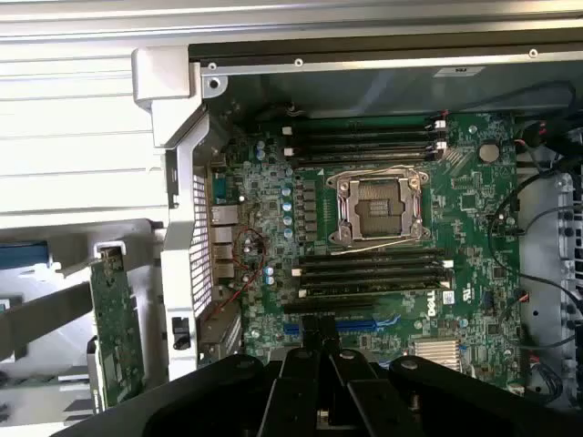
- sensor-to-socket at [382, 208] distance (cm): 36
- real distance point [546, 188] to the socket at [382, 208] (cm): 17
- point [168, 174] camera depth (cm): 22
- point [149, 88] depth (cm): 21
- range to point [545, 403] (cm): 36
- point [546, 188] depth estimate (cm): 36
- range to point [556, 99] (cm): 30
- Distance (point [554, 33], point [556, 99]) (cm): 11
